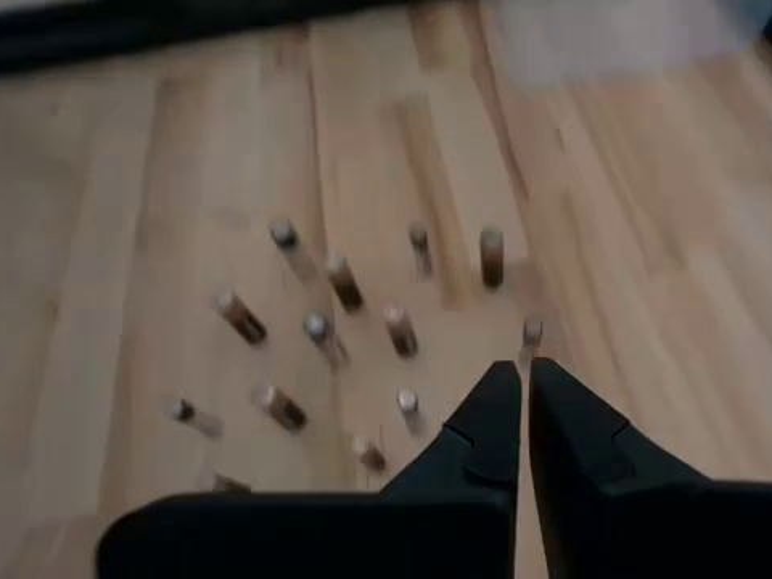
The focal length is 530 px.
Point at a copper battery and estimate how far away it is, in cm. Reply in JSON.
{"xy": [229, 306], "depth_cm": 28.7}
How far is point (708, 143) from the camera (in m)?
0.354
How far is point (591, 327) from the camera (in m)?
0.297
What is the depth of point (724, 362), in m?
0.283
